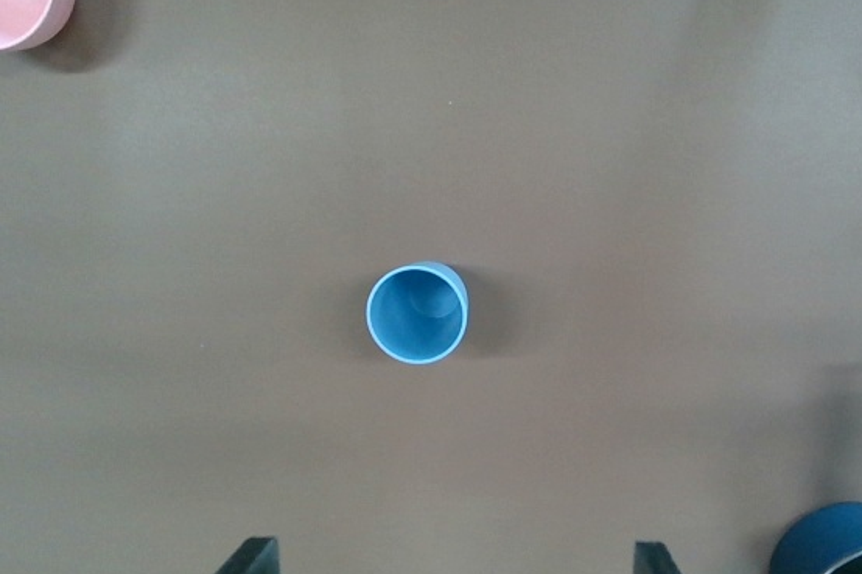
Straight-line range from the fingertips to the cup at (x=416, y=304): 429 mm.
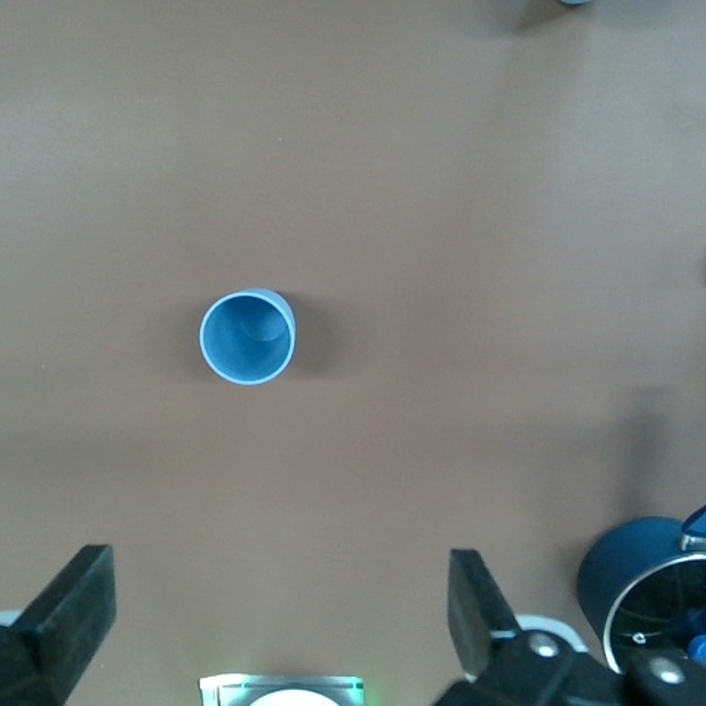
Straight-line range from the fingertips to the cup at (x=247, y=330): 429 mm.
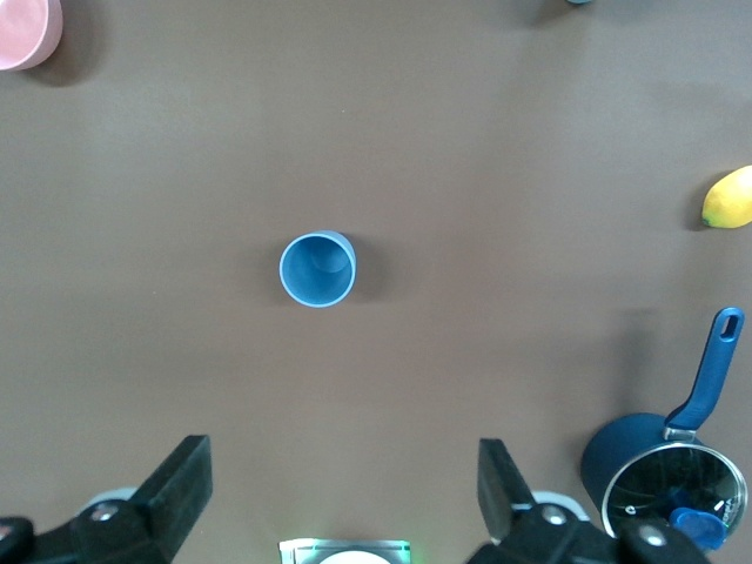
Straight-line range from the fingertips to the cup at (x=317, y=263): 429 mm.
